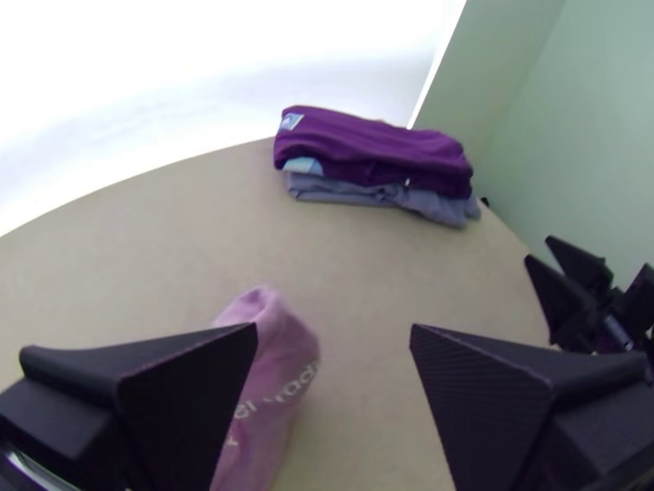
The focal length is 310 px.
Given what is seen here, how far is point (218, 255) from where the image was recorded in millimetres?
358

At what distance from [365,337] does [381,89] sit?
62.1 centimetres

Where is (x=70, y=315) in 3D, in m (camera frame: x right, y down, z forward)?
(-0.291, 0.078, 0.259)

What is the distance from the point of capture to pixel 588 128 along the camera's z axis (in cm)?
103.7

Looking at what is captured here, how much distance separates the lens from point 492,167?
1.606 m

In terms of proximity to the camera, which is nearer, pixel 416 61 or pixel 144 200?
pixel 144 200

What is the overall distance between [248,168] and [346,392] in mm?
351

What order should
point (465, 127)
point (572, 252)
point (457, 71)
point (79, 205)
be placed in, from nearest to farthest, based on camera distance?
point (572, 252)
point (79, 205)
point (457, 71)
point (465, 127)

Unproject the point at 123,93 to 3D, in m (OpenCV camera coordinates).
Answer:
(-0.294, -0.221, 0.344)

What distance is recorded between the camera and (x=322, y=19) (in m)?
0.458

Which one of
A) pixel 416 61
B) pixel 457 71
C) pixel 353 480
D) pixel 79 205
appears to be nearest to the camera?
pixel 353 480

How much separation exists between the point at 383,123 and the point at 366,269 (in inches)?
11.02

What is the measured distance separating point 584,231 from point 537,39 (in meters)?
0.988

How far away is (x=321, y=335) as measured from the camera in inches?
12.71

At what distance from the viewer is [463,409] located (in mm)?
68

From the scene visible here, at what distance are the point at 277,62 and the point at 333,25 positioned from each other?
132mm

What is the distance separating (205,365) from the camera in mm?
70

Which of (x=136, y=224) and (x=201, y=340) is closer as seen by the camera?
(x=201, y=340)

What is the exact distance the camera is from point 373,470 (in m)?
0.239

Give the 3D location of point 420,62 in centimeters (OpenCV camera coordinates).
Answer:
(24.5, -48.8, 70.5)

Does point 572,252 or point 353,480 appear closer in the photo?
point 353,480

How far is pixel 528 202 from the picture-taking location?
4.846 feet

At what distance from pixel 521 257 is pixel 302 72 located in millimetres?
527
